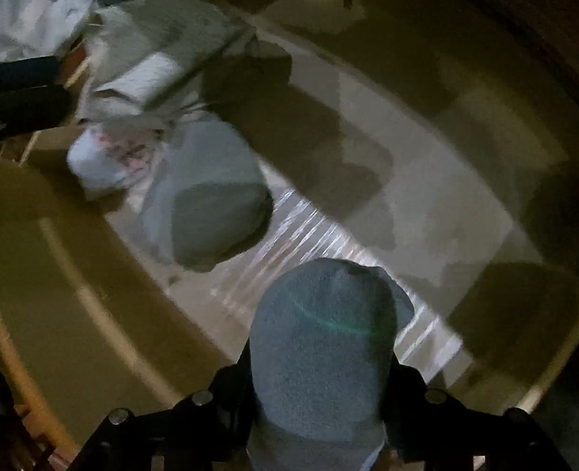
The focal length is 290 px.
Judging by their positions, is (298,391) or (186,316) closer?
(298,391)

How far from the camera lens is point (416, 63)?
0.217 meters

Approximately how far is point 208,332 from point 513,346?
0.231 meters

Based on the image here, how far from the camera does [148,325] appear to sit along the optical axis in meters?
0.171

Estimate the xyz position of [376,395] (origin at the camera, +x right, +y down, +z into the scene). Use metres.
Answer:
(0.026, 0.049, 0.076)

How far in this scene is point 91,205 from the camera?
226 millimetres

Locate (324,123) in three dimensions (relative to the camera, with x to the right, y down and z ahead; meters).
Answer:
(0.026, -0.092, 0.226)

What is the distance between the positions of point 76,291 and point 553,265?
1.081ft

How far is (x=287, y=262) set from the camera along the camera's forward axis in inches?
8.62

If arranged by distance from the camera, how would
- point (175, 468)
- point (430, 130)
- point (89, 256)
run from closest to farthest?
point (175, 468) < point (89, 256) < point (430, 130)

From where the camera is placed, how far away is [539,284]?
0.509 feet

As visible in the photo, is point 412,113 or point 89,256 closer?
point 89,256

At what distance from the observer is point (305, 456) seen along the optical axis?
7.7 cm

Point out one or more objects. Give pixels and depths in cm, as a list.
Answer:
- blue-grey rolled garment (324, 348): 7.9 cm
- grey roll (211, 202): 19.2 cm

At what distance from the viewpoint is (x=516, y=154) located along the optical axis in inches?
7.71

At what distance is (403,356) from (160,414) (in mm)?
184

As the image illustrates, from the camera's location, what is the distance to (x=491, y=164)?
0.201m

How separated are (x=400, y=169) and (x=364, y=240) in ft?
0.210
